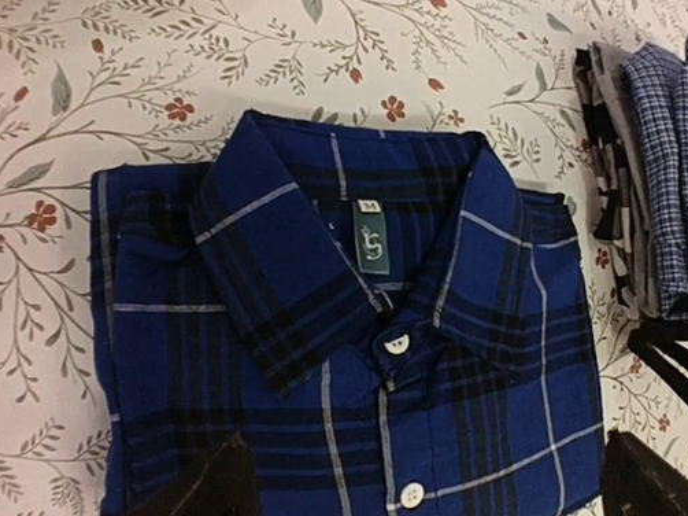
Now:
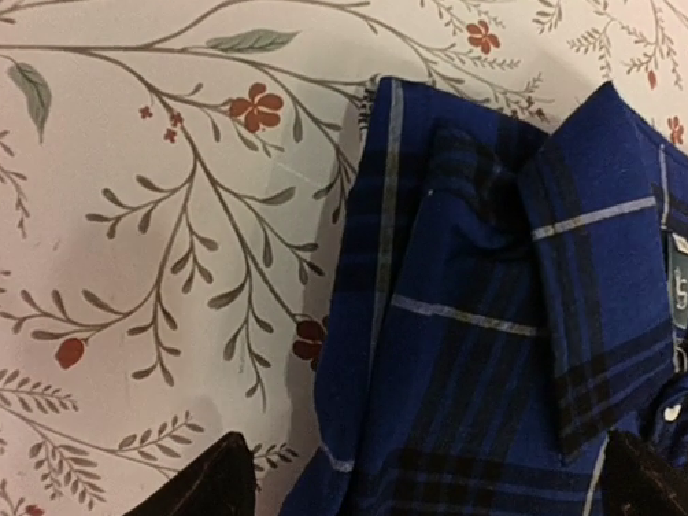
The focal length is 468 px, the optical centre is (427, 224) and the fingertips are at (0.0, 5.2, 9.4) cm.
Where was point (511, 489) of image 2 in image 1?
[257, 428]
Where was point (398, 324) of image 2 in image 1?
[121, 322]
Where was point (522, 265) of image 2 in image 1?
[200, 263]
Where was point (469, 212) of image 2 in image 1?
[148, 240]
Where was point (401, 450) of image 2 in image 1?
[168, 410]
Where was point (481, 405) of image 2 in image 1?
[210, 368]
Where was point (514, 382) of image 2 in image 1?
[226, 346]
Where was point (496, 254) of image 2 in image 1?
[183, 261]
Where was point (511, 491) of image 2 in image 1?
[258, 430]
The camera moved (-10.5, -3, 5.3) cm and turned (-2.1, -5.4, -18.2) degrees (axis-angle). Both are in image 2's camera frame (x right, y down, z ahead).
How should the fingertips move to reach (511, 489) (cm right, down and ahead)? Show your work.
Same point in image 1: (257, 428)
Lens distortion: too large to triangulate
Depth ≈ 13.2 cm
Right of the camera ≈ 2.7 cm
Down from the camera ≈ 8.5 cm
From the fingertips = (right, down, depth) − fingertips = (2.7, 8.5, 13.2) − (0.0, 5.2, 9.4) = (2.7, 3.3, 3.8) cm
Between the fingers? no
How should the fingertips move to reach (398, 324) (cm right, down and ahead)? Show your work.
Same point in image 1: (121, 322)
Lens distortion: too large to triangulate
Depth ≈ 11.3 cm
Right of the camera = (x − centre x) × depth ÷ focal length = (398 − 427) × 11.3 ÷ 468 = -0.7 cm
Down from the camera = (y − centre y) × depth ÷ focal length = (324 − 224) × 11.3 ÷ 468 = 2.4 cm
From the fingertips = (right, down, depth) − fingertips = (-0.7, 2.4, 11.3) − (0.0, 5.2, 9.4) = (-0.7, -2.8, 1.9) cm
Between the fingers? no
